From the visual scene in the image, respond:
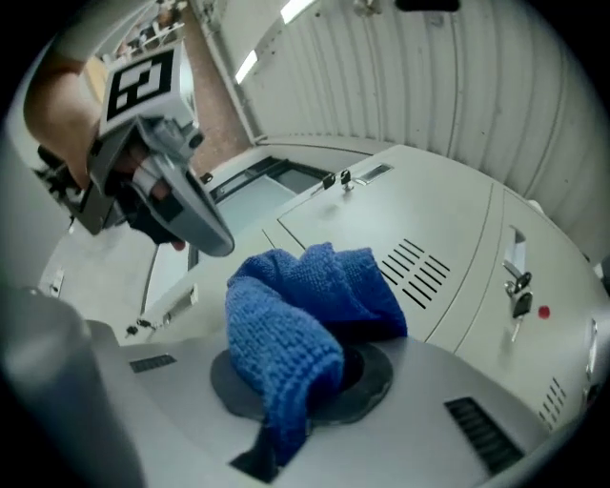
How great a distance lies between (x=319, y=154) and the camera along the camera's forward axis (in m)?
1.876

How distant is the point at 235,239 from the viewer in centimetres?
24.8

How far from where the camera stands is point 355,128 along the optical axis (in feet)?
4.656

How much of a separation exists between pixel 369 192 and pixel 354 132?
1.860m

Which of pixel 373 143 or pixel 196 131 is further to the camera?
pixel 373 143

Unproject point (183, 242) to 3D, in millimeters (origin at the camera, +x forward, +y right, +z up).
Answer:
(135, -139, 1)

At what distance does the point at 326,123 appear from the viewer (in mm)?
1685

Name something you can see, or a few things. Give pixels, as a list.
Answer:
- bunched blue cloth (299, 320)
- vented locker door (448, 224)

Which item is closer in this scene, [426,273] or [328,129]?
[426,273]

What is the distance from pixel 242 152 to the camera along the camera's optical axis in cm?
339.9

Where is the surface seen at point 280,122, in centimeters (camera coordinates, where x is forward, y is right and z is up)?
(239.4, -51.5, 245.6)

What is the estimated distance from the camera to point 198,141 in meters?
0.109

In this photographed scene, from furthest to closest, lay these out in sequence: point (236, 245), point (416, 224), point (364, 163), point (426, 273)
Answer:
1. point (364, 163)
2. point (236, 245)
3. point (416, 224)
4. point (426, 273)

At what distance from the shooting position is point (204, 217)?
0.102 m

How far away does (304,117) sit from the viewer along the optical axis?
74.40 inches

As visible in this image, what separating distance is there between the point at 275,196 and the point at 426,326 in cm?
207.0

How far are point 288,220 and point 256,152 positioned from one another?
3.647 metres

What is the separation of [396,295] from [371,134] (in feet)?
6.212
